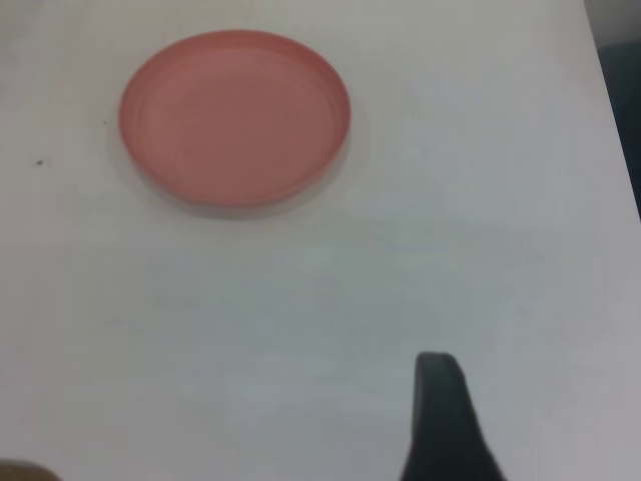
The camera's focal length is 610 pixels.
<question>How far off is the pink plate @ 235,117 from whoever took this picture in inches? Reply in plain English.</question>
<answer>Relative to the camera, the pink plate @ 235,117 sits at a depth of 21.9 inches.</answer>
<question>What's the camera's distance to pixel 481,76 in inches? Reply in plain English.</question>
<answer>Along the camera's viewing axis, pixel 481,76 is 23.7 inches out.</answer>
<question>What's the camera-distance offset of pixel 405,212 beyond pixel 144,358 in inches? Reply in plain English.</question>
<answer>In this image, pixel 405,212 is behind pixel 144,358 by roughly 2.9 inches.</answer>
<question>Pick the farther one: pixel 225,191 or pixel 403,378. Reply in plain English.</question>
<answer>In terms of distance to the camera, between pixel 225,191 and pixel 403,378 the larger belongs to pixel 225,191.</answer>
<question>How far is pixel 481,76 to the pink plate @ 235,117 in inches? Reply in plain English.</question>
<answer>Between pixel 481,76 and the pink plate @ 235,117, the distance is 9.6 inches.</answer>
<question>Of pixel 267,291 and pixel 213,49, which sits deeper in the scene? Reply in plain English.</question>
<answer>Between pixel 267,291 and pixel 213,49, the greater distance from the camera belongs to pixel 213,49.</answer>
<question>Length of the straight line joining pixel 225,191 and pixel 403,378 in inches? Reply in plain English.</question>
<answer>A string stretched from pixel 225,191 to pixel 403,378 would measure 8.3 inches.</answer>
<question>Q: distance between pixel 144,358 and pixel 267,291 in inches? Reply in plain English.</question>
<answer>distance from pixel 144,358 to pixel 267,291 is roughly 4.0 inches</answer>
